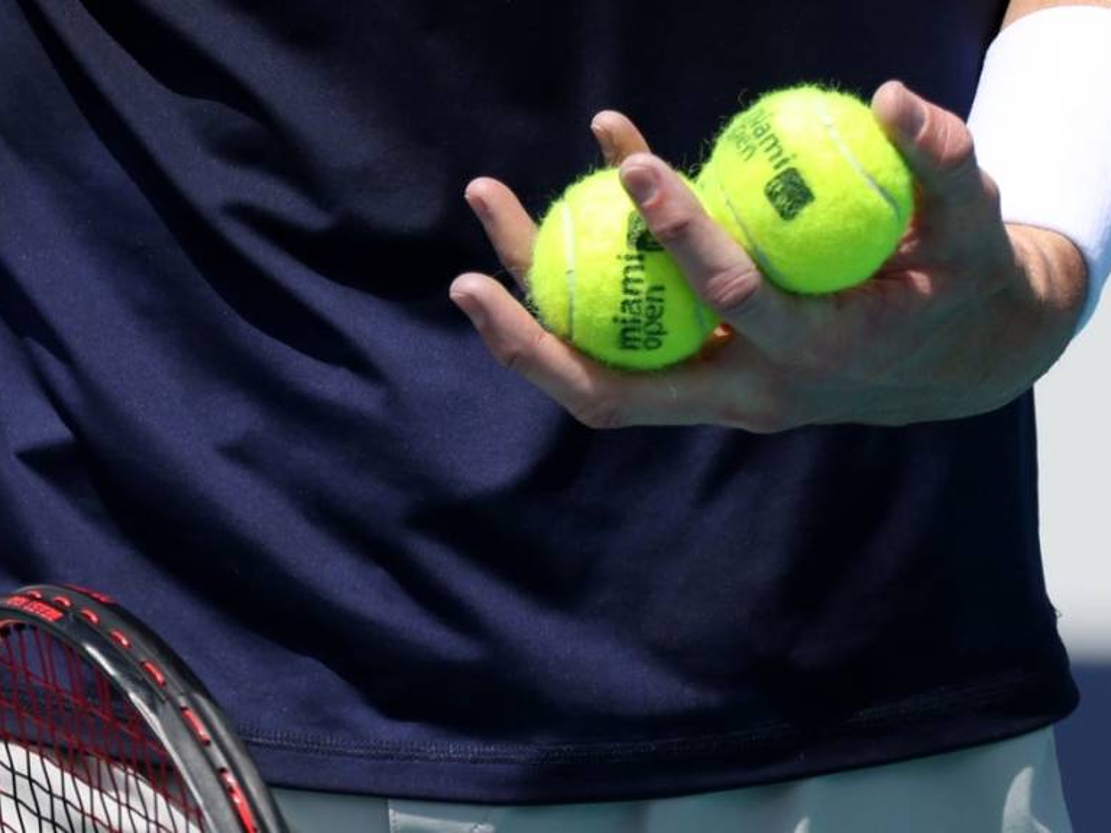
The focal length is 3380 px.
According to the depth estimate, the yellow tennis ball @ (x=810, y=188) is 108.0 cm from the camera.
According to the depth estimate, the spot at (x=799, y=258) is 105.7 cm from the camera.
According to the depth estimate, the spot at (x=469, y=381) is 122.1 cm from the camera.
